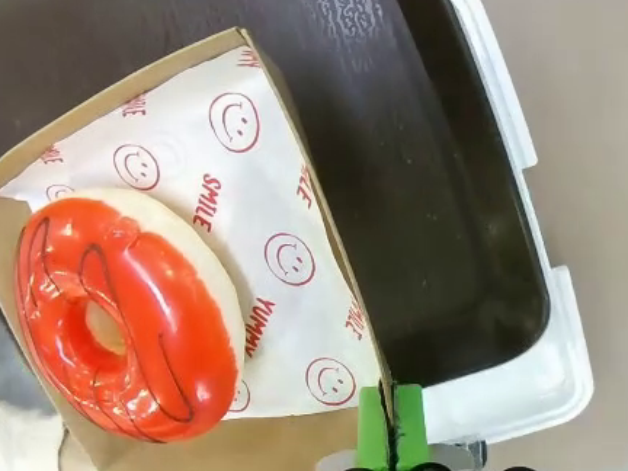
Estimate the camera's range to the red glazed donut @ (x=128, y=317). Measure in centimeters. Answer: I'd estimate 14.1 centimeters.
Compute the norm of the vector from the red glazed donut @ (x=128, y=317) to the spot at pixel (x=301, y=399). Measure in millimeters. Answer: ~69 millimeters
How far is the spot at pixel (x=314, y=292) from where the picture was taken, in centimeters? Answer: 15.8 centimeters, roughly.
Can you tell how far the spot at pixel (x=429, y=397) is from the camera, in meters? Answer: About 0.531 meters from the camera.
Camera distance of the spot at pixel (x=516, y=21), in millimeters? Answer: 390 millimeters.
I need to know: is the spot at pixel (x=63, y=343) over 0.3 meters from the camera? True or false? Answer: false
